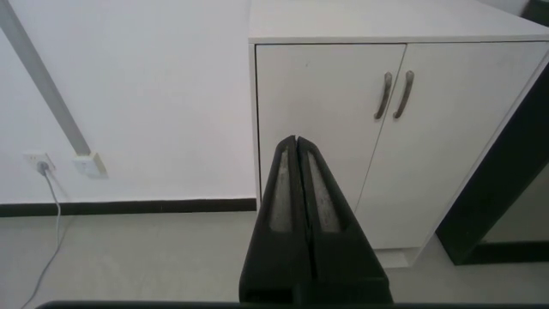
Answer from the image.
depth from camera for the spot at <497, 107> 45.5 cm
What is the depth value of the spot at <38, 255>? 83.7 cm
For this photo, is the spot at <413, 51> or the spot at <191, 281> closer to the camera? The spot at <413, 51>
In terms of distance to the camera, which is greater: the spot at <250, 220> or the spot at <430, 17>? The spot at <250, 220>
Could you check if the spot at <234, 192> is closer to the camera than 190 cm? Yes
